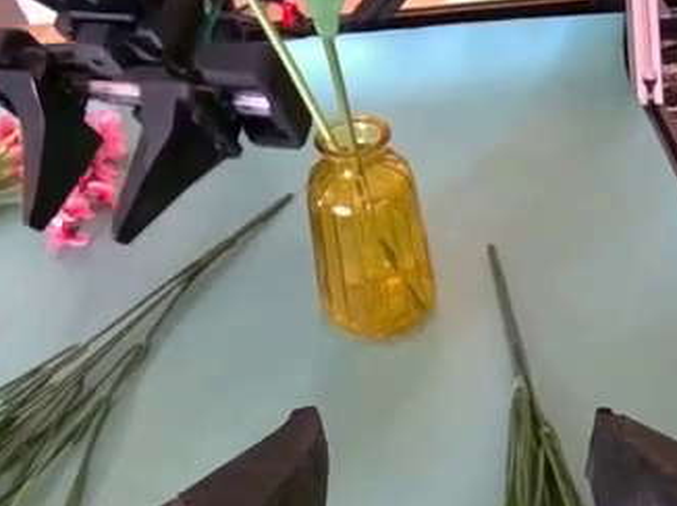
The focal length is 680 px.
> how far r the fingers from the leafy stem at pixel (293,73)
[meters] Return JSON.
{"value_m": 0.240}
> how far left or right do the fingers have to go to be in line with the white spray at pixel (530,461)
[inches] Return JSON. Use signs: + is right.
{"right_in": 1.8}
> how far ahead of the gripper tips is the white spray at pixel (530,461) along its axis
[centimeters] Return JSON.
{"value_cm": 15.5}
